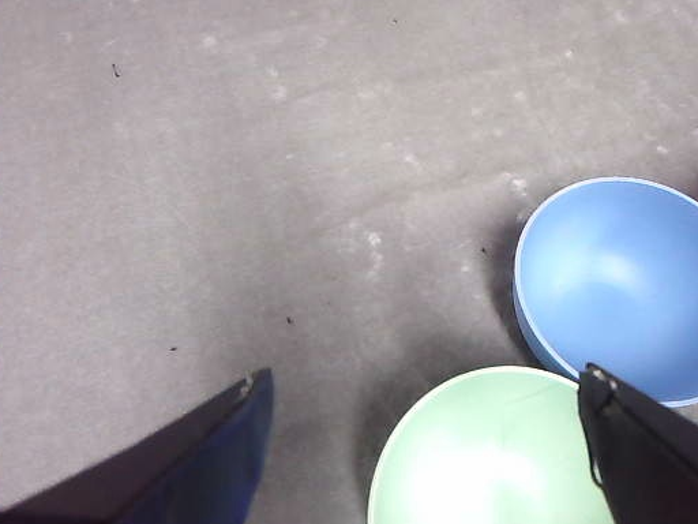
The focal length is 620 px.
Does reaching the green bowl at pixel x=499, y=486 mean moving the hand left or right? right
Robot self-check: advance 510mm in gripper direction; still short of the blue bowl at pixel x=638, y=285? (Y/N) N
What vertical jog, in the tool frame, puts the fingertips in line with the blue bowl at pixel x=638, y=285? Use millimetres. down by 99
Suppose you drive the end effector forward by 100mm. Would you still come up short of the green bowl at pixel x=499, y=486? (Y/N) Y
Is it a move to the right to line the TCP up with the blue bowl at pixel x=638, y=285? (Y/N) Y
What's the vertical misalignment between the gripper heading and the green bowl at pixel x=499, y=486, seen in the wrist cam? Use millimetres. down by 185
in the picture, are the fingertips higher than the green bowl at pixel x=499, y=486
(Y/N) Y
